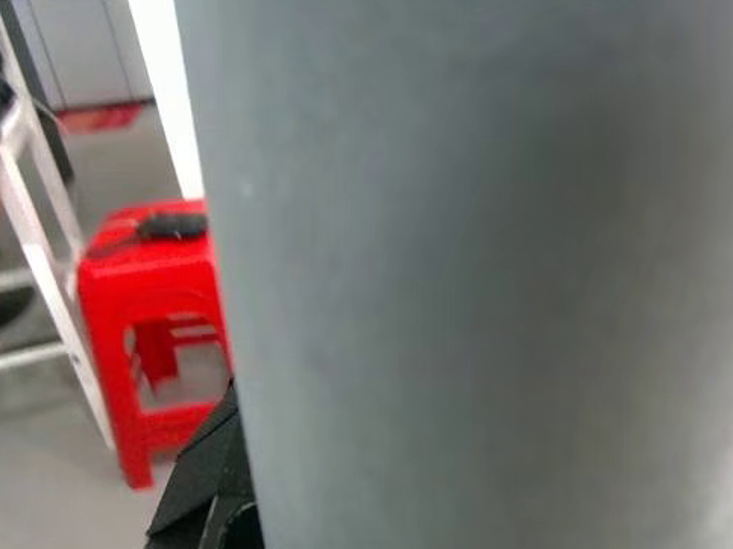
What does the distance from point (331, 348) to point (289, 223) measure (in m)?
0.017

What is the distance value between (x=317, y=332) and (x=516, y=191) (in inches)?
1.25

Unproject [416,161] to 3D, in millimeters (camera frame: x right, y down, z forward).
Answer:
(5, -12, 64)

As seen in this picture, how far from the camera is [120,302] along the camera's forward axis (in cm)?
103.2

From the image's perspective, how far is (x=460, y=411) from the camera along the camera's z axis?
77 mm

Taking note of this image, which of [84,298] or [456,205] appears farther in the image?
[84,298]

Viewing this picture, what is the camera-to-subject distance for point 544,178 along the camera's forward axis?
6.2cm

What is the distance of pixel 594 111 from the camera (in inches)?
2.32

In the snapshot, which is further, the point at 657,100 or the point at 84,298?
the point at 84,298

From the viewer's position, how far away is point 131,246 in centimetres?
104.9

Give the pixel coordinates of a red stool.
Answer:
(147, 323)

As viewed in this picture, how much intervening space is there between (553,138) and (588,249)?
0.043 feet

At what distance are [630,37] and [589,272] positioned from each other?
0.024 metres

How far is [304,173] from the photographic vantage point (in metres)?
0.072

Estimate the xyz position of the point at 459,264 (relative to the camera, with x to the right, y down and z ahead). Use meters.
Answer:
(0.010, -0.001, 0.068)

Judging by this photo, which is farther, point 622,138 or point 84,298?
point 84,298

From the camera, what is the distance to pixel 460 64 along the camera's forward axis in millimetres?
59

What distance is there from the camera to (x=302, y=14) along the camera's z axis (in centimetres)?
6.9
